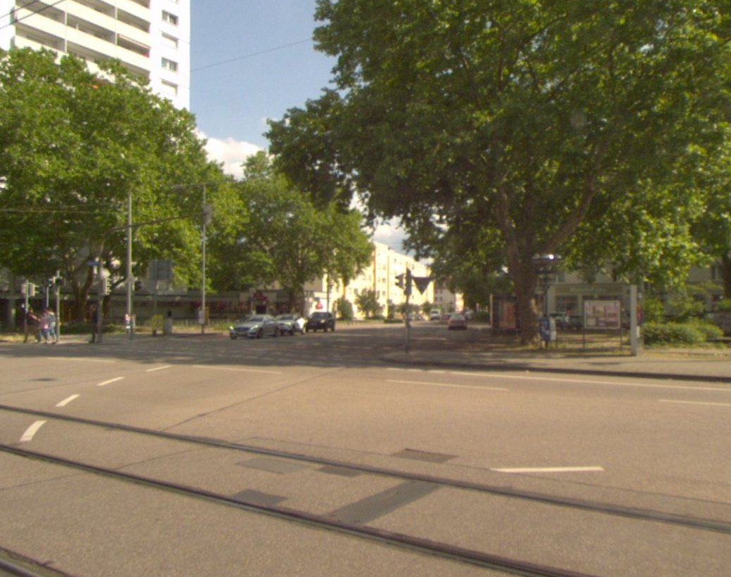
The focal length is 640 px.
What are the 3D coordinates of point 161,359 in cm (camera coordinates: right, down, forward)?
(-667, 237, 2164)

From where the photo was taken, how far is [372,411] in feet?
35.0

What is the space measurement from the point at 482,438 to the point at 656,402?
6.06 metres

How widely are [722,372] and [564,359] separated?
5.40m

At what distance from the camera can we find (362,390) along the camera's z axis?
1362cm

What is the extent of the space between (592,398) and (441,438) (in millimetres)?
6042

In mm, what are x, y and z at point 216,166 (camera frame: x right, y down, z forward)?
(-11167, -9183, 50111)

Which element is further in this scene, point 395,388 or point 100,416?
point 395,388

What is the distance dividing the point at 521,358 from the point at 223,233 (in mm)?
47162

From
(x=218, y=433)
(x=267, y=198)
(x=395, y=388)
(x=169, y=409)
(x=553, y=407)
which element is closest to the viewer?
(x=218, y=433)

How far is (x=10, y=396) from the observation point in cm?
1263

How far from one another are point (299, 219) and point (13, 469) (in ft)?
204

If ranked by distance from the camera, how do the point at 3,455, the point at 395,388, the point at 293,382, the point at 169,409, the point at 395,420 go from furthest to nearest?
the point at 293,382 → the point at 395,388 → the point at 169,409 → the point at 395,420 → the point at 3,455

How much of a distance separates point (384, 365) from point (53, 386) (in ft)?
32.8

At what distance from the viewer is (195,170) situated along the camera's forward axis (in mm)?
50051

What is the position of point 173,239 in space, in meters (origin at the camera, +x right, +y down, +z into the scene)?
(-13.42, -3.43, 46.90)

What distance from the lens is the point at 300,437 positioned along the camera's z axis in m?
8.42

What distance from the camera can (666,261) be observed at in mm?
33733

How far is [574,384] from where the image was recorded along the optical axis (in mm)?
16383

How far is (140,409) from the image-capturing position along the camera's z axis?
1105 cm

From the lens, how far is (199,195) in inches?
1983

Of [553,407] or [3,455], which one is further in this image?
[553,407]
